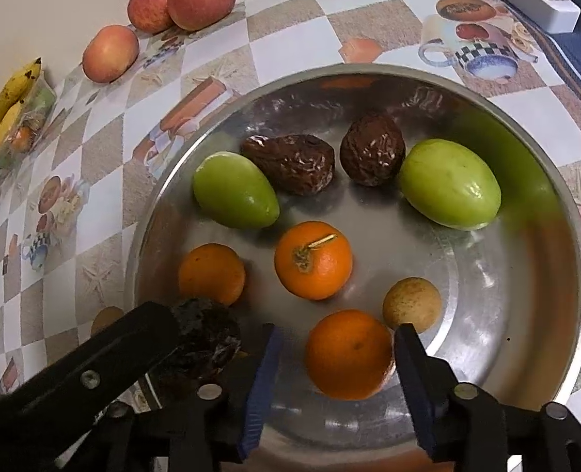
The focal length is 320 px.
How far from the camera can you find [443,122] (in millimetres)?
149

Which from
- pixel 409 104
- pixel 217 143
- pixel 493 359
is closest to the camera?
pixel 493 359

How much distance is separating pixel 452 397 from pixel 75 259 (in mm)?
285

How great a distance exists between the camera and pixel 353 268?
0.157 m

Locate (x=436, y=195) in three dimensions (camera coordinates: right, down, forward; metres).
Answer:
(0.062, -0.018, 0.125)

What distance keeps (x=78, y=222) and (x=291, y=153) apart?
21.6 cm

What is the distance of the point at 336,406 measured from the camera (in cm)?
13.8

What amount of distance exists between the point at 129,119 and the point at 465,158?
0.894 feet

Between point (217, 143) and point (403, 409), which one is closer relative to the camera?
point (403, 409)

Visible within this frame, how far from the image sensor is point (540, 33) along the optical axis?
0.505 feet

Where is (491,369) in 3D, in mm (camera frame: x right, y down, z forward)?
(94, 64, 119)

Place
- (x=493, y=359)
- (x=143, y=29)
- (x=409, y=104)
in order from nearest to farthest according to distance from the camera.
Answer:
(x=493, y=359) → (x=409, y=104) → (x=143, y=29)

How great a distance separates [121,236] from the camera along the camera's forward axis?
217mm

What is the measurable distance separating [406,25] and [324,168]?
0.149 metres

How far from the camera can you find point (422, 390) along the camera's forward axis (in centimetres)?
7.3

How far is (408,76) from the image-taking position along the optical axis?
14.7 cm

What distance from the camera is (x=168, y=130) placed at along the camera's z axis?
229mm

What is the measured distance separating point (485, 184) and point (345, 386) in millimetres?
104

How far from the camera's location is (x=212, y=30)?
0.875 feet

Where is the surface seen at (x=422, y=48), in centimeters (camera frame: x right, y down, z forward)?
(8.9, -13.6, 18.3)

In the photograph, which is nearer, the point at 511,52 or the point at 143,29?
the point at 511,52

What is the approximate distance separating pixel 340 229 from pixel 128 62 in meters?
0.323

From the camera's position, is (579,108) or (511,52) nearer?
(579,108)
